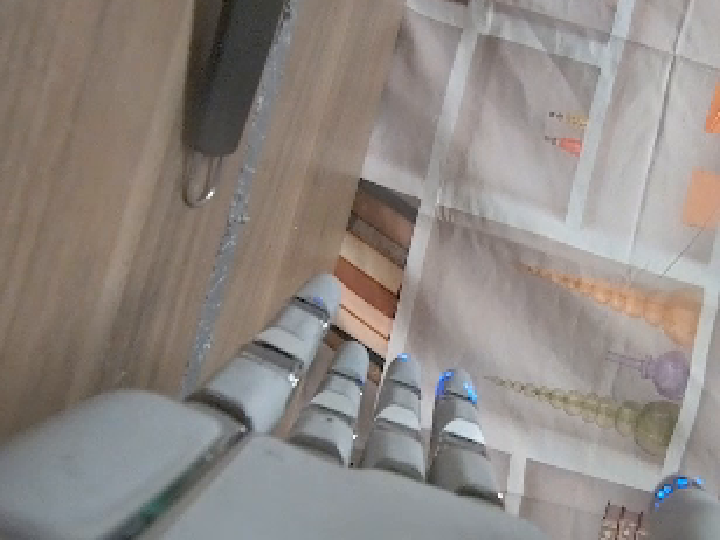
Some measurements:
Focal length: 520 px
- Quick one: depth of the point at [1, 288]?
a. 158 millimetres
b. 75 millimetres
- a
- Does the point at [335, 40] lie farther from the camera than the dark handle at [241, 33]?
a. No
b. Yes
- b
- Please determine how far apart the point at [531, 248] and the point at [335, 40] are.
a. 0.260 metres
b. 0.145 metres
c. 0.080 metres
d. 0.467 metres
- a
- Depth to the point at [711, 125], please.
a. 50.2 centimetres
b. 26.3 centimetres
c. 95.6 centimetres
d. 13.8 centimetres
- a
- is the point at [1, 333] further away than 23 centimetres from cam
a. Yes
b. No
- b
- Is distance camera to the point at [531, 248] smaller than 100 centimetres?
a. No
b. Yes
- b
